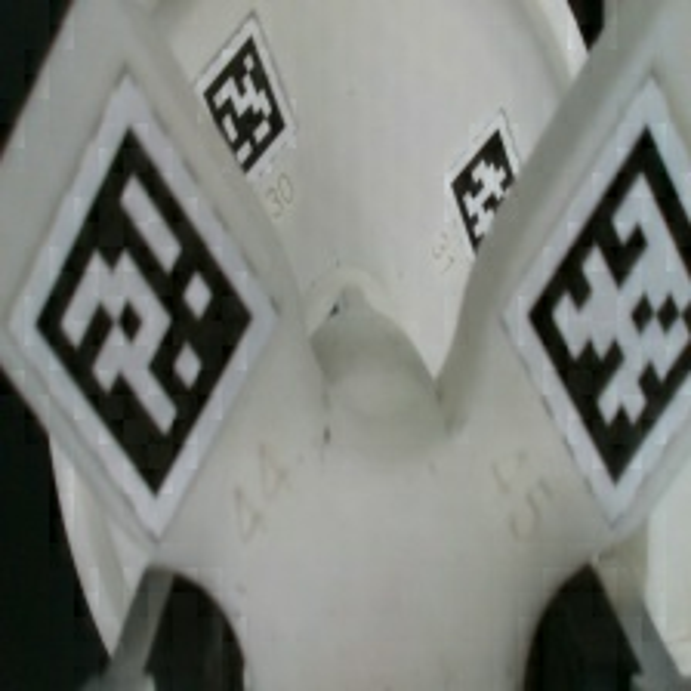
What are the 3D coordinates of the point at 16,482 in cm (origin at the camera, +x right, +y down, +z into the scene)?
(-12.5, 3.0, 18.2)

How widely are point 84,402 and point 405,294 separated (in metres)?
0.11

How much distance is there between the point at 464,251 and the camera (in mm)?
146

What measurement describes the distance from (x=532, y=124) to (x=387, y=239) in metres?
0.04

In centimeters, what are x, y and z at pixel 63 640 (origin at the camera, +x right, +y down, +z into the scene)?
(-11.2, 6.6, 19.0)

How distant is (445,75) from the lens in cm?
13.8

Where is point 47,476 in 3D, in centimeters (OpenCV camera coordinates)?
(-11.3, 2.9, 18.3)

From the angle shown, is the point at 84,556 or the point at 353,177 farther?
the point at 84,556

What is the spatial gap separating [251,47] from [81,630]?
0.476 ft

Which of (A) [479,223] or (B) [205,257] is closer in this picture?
(B) [205,257]

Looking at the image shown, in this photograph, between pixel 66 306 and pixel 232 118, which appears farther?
pixel 232 118

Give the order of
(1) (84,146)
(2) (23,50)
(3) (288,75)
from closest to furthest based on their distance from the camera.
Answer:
(1) (84,146) < (3) (288,75) < (2) (23,50)

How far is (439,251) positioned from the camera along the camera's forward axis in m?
0.14

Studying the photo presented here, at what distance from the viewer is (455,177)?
0.467 ft

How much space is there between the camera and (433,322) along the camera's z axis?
0.15m

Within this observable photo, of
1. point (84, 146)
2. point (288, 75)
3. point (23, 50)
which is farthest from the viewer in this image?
point (23, 50)

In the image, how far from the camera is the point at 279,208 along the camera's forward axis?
0.465 feet

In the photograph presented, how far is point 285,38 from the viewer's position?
0.14 metres

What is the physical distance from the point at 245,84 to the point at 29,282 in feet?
0.32

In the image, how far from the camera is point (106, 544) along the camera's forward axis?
0.590 feet

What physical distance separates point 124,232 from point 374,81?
10.1cm

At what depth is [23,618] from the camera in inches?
7.41

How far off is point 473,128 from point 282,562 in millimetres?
107
